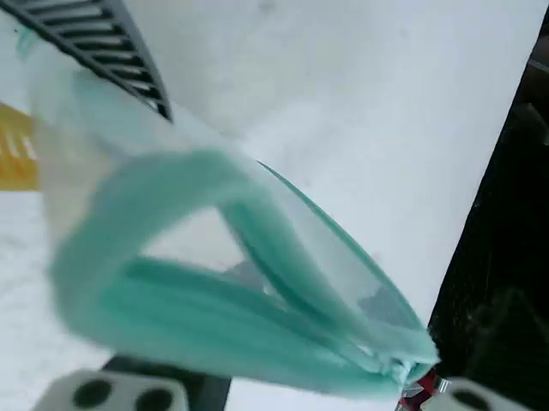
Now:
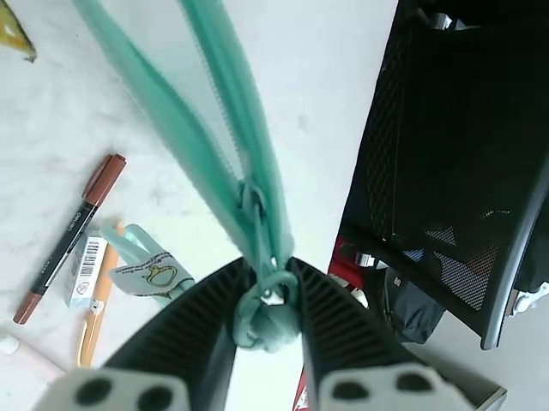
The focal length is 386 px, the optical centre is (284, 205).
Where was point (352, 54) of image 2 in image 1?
[414, 170]
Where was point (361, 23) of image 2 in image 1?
[425, 140]
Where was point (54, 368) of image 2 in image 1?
out of view
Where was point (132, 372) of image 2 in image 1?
on the gripper
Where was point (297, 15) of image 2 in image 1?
[353, 140]
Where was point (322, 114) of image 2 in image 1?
[379, 230]
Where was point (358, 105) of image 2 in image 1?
[420, 220]
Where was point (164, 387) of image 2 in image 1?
on the gripper
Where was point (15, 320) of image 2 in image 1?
out of view
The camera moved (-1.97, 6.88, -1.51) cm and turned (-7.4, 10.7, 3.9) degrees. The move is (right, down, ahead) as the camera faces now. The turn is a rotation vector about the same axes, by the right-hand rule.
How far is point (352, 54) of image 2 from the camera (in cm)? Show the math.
Same point in image 1: (414, 170)
Lens distortion: small
With the camera's turn undone = (414, 170) rotated by (7.4, -10.7, -3.9) degrees = (335, 115)
Disparity in y = 115 − 54 = 61 px
Pixels from centre = 115 − 205 = -90 px
Depth = (focal length × move down − pixels from centre × move ahead) / disparity = (386 × 6.88 − (-90) × (-1.51)) / 61 = (2655.68 − 135.9) / 61 = 2519.78 / 61 = 41.3 cm
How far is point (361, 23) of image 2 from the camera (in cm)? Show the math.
Same point in image 1: (425, 140)
Lens distortion: small
With the camera's turn undone = (425, 140) rotated by (7.4, -10.7, -3.9) degrees = (344, 85)
Disparity in y = 85 − 23 = 62 px
Pixels from centre = 85 − 205 = -120 px
Depth = (focal length × move down − pixels from centre × move ahead) / disparity = (386 × 6.88 − (-120) × (-1.51)) / 62 = (2655.68 − 181.2) / 62 = 2474.48 / 62 = 39.9 cm
